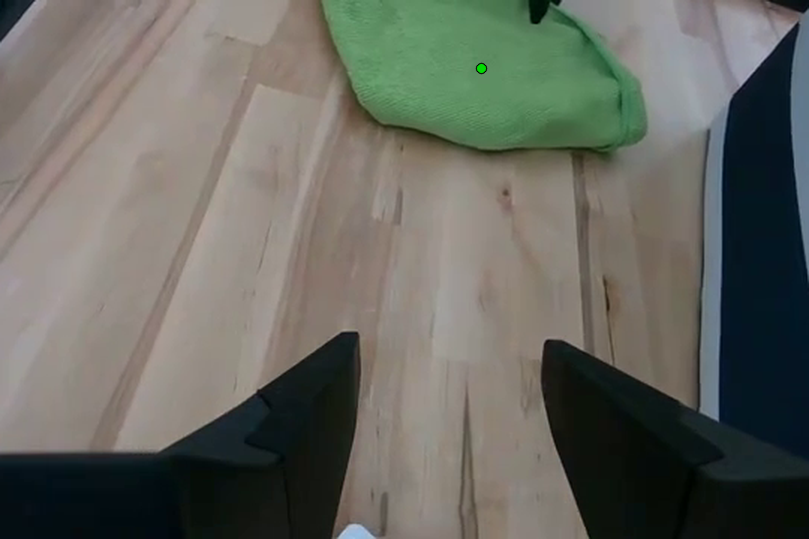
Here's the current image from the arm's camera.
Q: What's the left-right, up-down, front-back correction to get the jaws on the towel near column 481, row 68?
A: right: 0.041 meters / up: 0.070 meters / forward: 0.274 meters
